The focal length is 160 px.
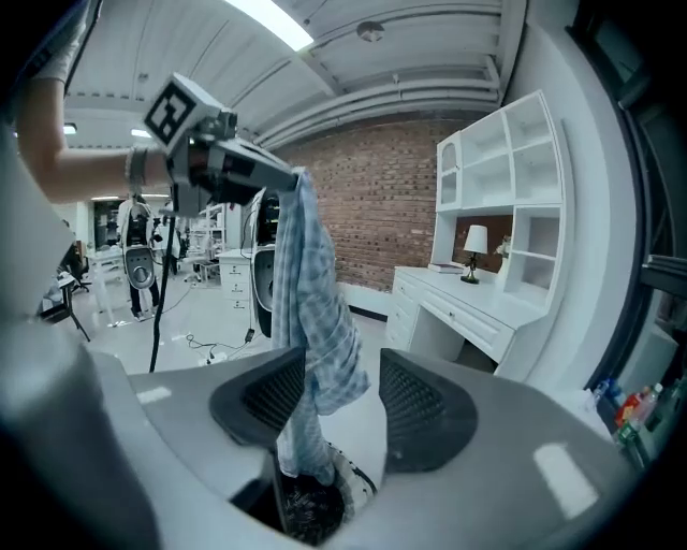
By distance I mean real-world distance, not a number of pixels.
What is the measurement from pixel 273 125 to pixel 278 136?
18.86 inches

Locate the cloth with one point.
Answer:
(312, 313)

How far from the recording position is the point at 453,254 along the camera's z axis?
1.350m

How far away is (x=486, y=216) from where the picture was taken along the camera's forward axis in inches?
41.81

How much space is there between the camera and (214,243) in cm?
267.7

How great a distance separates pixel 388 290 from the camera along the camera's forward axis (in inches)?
70.75

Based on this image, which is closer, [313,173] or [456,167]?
[456,167]

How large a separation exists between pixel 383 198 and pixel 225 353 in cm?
208.7

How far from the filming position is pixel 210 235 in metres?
2.707

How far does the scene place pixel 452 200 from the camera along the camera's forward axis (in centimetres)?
110.1

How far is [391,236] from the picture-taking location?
169.6cm

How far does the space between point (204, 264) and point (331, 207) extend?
2391 millimetres

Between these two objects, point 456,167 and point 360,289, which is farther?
point 360,289

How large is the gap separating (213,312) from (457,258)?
2712 millimetres

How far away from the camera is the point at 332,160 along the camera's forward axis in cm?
190.1

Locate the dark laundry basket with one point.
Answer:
(310, 514)

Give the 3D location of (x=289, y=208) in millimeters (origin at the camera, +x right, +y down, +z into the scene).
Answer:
(-56, -64, 169)

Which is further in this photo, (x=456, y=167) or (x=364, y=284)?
(x=364, y=284)

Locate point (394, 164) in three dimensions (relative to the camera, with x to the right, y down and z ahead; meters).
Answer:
(0.586, -1.105, 1.543)
